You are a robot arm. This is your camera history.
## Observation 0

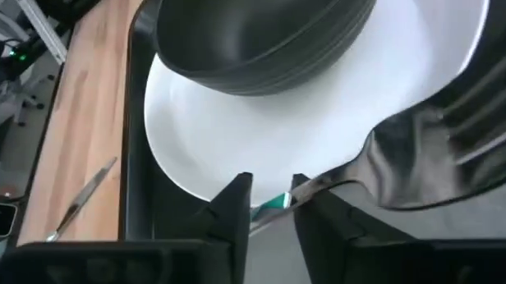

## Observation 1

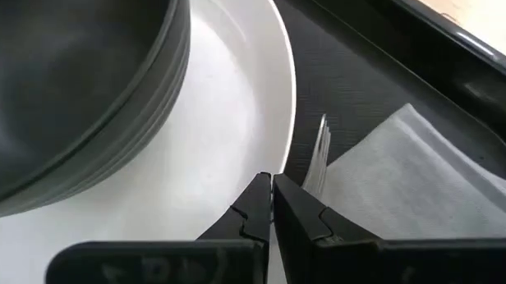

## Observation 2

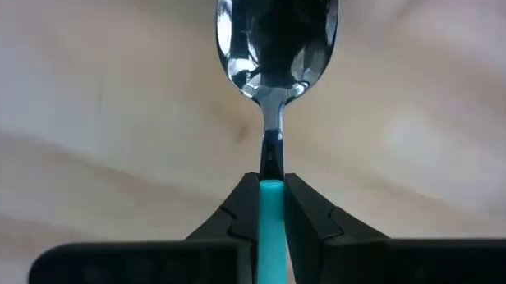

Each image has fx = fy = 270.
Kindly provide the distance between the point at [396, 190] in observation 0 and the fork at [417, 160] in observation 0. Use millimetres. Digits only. 12
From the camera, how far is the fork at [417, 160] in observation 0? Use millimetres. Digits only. 91
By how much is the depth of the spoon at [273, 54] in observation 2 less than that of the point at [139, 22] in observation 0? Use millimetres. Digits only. 261
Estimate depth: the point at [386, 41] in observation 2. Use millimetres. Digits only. 151
